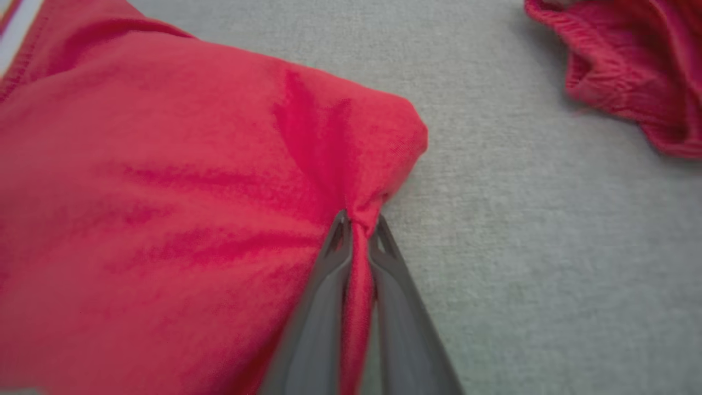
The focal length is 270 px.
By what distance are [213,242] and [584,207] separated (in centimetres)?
14.0

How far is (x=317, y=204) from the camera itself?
0.097 metres

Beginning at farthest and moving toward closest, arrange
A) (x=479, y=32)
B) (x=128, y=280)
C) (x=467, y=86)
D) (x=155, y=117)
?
(x=479, y=32)
(x=467, y=86)
(x=155, y=117)
(x=128, y=280)

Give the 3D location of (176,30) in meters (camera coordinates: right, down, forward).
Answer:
(-0.084, -0.079, 0.128)

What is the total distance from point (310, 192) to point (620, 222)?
0.124 m

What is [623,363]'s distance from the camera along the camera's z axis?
0.082m

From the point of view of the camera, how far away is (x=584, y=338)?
0.085 meters

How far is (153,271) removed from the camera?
0.078m

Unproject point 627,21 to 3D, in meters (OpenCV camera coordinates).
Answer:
(0.135, -0.084, 0.122)

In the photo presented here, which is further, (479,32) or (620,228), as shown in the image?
(479,32)

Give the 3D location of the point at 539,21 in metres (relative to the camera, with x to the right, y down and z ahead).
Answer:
(0.106, -0.097, 0.147)

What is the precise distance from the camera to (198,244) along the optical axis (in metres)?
0.082

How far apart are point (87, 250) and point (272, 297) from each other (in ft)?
0.191

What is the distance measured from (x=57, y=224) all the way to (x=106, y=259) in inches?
0.88

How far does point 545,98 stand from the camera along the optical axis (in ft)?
0.444

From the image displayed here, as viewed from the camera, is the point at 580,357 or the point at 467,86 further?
the point at 467,86

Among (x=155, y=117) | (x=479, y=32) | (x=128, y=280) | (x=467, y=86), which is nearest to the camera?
(x=128, y=280)

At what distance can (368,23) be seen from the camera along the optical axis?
16.7 centimetres

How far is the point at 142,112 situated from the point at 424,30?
0.508 ft

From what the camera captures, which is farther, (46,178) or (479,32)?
(479,32)

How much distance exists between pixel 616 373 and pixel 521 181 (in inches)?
2.82

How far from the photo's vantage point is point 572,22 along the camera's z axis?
13.6 cm

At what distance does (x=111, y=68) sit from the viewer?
0.344ft
